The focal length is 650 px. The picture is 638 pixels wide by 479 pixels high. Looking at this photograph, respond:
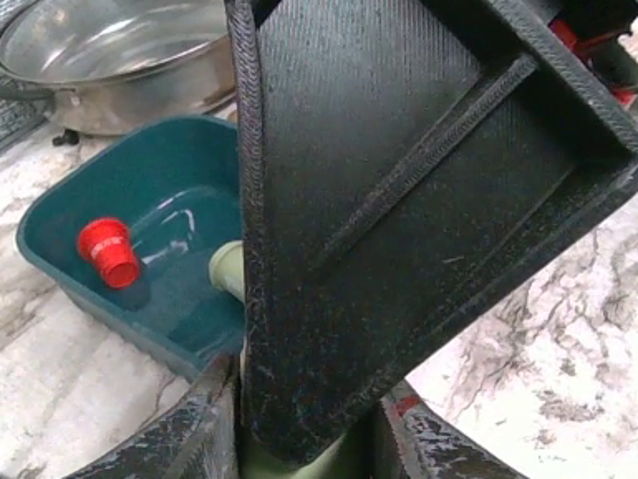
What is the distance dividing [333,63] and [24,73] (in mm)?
569

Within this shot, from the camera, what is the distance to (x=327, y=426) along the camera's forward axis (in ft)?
0.384

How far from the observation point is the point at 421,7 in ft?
0.343

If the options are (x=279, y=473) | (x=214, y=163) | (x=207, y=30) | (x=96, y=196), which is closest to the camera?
(x=279, y=473)

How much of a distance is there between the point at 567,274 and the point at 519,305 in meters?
0.039

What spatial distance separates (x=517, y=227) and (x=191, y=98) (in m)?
0.479

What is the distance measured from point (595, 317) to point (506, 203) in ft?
0.970

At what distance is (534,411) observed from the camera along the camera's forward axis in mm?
332

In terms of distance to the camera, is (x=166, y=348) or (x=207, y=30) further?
(x=207, y=30)

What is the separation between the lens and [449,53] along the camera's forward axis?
10.6 centimetres

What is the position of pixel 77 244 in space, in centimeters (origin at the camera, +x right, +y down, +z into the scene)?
(-16.8, 0.4, 45.1)

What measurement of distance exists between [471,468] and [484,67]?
0.202ft

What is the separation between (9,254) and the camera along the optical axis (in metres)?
0.503

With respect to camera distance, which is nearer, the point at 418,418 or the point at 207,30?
the point at 418,418

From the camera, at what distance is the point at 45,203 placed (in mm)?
432

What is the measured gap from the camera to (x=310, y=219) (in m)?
0.111

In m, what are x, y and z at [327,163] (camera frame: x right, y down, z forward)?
(0.001, -0.013, 0.110)

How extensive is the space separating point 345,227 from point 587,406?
10.70 inches

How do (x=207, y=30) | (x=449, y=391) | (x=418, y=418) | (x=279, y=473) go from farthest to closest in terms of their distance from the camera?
(x=207, y=30)
(x=449, y=391)
(x=279, y=473)
(x=418, y=418)

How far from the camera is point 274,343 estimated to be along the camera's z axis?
0.114 meters

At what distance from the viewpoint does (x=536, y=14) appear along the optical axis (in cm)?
9.7

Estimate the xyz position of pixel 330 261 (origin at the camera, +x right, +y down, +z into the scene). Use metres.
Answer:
(0.002, 0.004, 0.112)
